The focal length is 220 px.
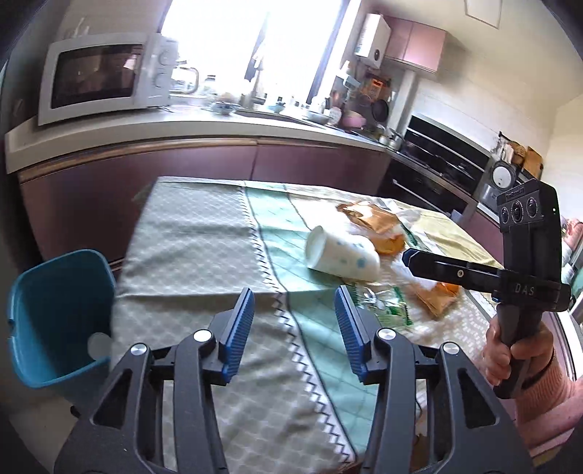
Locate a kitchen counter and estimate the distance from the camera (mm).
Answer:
(204, 128), 509 mm

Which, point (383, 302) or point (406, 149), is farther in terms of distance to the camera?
point (406, 149)

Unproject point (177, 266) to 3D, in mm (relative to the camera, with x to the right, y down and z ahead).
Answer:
(-120, 32, 209)

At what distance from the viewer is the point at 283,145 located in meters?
0.790

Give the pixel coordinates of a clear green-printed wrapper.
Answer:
[392,308]

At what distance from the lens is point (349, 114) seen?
1.827 m

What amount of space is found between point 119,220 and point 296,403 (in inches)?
22.32

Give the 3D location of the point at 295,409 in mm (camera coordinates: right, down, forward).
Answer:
(1, 129, 130)

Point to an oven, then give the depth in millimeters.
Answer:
(437, 157), 1581 millimeters

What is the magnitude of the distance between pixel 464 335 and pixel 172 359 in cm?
35.9

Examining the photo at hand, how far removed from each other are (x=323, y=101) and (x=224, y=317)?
196.6 centimetres

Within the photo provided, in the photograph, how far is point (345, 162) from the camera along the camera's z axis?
1.292m

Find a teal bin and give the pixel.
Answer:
(55, 317)

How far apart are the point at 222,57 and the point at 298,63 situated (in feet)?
2.345

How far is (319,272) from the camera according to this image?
0.272 meters

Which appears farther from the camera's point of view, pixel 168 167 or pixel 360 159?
pixel 360 159

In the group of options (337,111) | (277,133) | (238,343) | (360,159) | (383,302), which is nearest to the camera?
(238,343)

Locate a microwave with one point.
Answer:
(106, 77)

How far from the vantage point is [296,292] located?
8.92 inches

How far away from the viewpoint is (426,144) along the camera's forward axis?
1.789 m

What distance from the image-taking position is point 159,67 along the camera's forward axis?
1.435 ft

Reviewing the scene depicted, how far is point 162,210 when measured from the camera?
27.4cm
